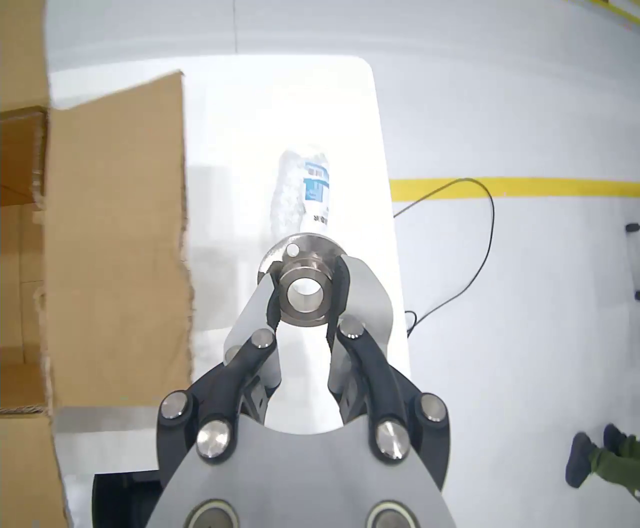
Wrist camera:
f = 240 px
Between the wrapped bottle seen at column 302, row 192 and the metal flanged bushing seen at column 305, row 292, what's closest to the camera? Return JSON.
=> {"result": "metal flanged bushing"}
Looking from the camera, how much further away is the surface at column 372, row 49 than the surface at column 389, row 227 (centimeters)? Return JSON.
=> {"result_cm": 78.0}
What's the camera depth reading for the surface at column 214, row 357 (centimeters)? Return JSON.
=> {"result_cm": 32.6}
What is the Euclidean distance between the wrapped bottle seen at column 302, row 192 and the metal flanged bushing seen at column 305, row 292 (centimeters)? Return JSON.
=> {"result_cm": 20.4}
